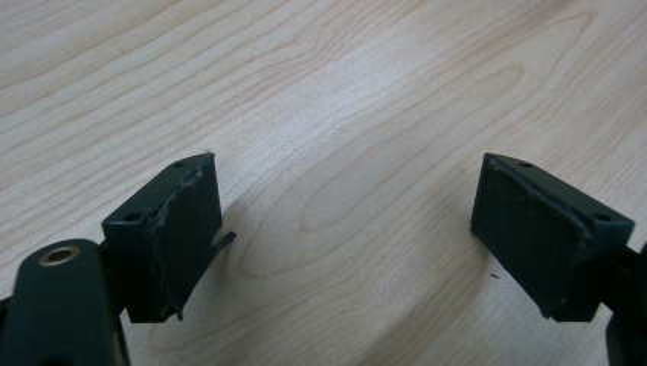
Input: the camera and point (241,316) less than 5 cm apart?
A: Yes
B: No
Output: B
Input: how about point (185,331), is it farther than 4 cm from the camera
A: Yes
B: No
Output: A
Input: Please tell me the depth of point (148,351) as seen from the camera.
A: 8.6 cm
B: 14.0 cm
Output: A
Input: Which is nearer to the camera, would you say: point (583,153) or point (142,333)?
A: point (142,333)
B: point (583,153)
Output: A
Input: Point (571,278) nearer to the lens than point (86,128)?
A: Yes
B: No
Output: A
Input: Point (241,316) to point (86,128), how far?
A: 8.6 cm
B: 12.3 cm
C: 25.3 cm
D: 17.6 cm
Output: A
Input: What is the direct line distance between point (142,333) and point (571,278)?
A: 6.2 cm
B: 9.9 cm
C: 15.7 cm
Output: B
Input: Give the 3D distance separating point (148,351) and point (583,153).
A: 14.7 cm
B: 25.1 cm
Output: A
